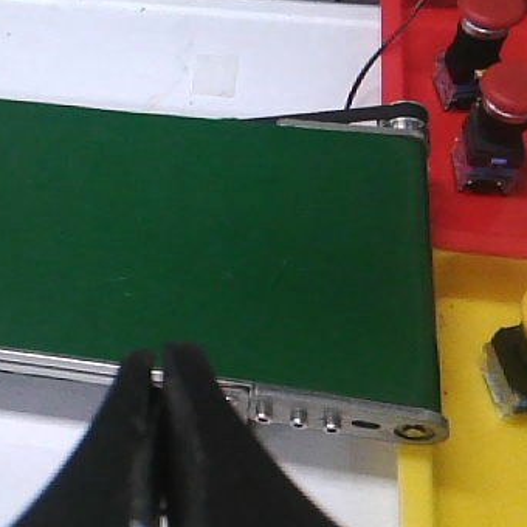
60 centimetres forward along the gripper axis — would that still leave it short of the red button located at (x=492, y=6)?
No

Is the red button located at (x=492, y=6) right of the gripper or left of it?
right

